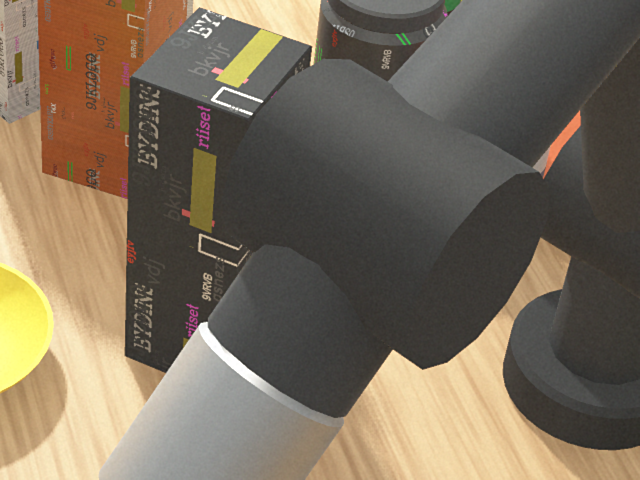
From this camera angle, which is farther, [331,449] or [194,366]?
[331,449]

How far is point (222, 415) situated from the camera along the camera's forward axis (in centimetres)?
55.3

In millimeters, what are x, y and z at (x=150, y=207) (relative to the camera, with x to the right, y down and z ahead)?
(-90, -17, 841)

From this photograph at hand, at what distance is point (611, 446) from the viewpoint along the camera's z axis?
90.0cm

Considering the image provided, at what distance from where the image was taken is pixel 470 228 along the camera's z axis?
527mm

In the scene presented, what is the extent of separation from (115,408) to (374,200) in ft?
1.32

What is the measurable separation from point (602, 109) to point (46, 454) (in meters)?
0.36

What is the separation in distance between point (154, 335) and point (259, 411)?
1.175ft

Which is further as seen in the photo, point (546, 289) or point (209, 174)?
point (546, 289)

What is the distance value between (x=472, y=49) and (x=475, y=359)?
40.3 centimetres

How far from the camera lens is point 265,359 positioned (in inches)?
21.71

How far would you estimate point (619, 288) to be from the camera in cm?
85.0

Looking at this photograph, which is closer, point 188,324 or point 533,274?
point 188,324

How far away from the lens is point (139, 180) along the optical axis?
83.2 centimetres

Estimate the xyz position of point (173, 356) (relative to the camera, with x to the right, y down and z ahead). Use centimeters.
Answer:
(-8.4, 6.6, 90.6)

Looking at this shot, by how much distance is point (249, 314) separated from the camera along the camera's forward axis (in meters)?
0.56

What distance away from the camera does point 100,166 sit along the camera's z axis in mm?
1018
